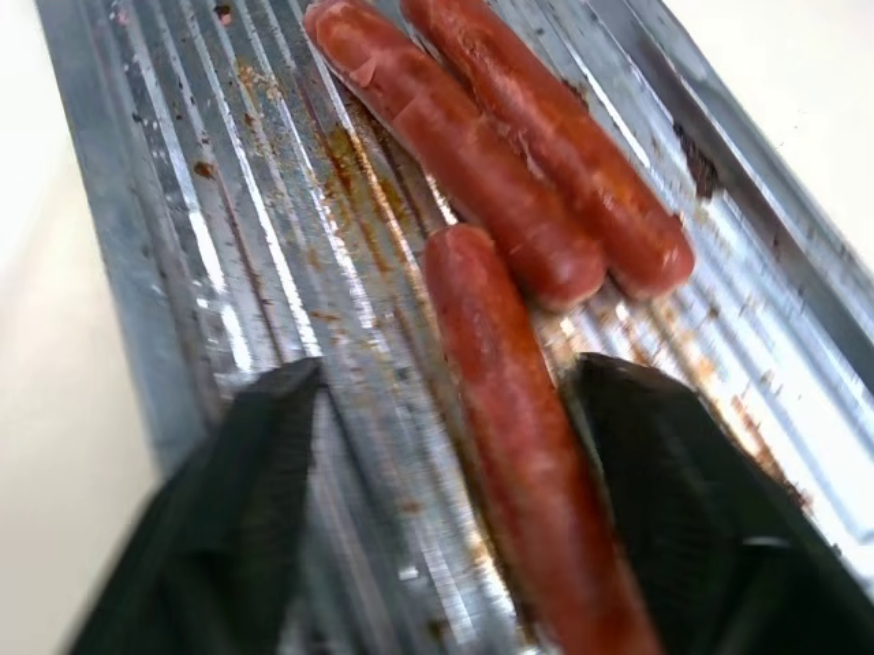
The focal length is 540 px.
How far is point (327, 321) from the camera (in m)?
0.111
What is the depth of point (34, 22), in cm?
13.5
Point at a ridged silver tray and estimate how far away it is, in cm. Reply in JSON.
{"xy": [265, 221], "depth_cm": 11.8}
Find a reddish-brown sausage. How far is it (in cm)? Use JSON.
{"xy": [551, 521], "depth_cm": 8.5}
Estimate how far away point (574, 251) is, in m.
0.106
